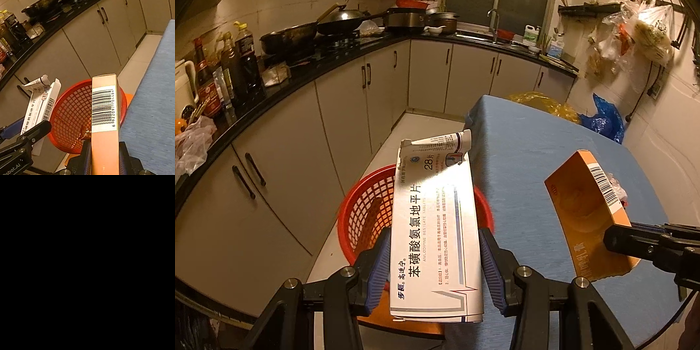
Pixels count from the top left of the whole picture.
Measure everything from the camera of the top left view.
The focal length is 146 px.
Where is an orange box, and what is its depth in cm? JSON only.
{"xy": [105, 131], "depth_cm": 11.5}
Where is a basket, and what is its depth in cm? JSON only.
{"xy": [72, 114], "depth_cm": 43.9}
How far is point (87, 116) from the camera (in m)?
0.47
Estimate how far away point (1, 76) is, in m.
0.56
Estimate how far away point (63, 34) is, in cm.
77.8
